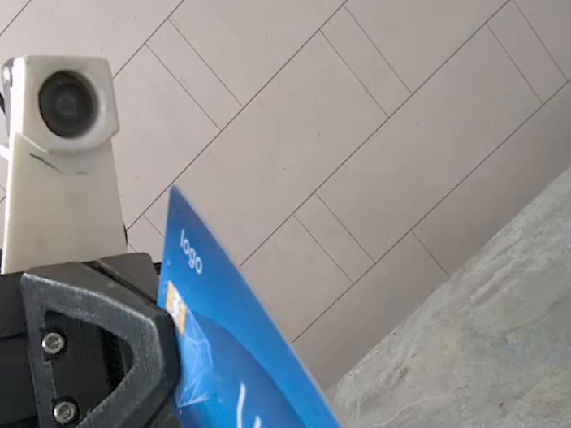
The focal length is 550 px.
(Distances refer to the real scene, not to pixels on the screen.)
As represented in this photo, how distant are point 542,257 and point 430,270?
0.172m

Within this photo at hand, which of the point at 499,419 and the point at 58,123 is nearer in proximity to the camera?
the point at 58,123

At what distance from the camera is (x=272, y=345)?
0.295 feet

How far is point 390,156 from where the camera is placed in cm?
70.7

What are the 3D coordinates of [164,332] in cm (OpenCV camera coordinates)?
(-3.0, 2.7, 12.7)

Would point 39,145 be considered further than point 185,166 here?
No

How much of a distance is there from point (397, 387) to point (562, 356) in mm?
167

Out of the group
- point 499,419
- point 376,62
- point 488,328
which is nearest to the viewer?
point 499,419

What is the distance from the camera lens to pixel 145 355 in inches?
5.14

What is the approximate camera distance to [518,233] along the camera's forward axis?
64.1cm

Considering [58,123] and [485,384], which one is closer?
[58,123]

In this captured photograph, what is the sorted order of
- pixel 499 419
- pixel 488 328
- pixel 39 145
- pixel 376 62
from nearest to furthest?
pixel 39 145
pixel 499 419
pixel 488 328
pixel 376 62

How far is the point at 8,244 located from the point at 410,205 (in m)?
0.586

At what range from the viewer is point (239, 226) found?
0.690 m

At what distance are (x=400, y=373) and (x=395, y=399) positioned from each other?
0.032m

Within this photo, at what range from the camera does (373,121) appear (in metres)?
0.696

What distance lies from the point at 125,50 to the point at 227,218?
0.222 meters

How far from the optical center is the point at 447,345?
0.583 m

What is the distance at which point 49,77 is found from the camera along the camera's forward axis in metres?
0.189

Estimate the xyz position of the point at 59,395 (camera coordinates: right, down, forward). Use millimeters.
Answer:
(-72, 54, 163)

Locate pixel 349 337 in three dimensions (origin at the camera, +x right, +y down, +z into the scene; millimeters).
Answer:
(80, 158, 738)

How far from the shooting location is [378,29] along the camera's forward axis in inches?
26.65

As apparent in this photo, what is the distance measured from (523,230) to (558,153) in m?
0.156
